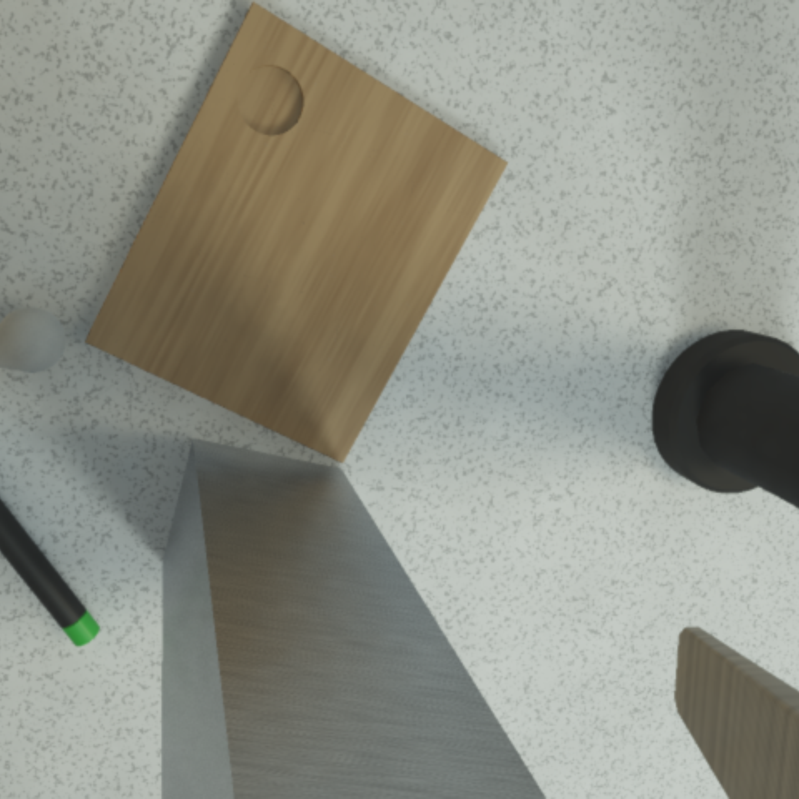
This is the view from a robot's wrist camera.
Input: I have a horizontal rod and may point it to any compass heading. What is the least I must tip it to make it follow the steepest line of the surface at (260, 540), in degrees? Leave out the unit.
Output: 90
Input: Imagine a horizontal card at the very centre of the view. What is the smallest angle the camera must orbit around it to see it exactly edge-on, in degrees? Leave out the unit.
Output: 69
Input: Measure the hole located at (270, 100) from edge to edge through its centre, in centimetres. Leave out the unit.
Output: 3.0
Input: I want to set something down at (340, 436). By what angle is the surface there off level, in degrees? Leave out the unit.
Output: 0
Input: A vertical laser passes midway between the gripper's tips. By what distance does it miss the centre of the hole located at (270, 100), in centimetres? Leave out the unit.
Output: 10.3
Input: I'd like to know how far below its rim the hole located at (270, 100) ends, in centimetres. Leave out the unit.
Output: 0.5
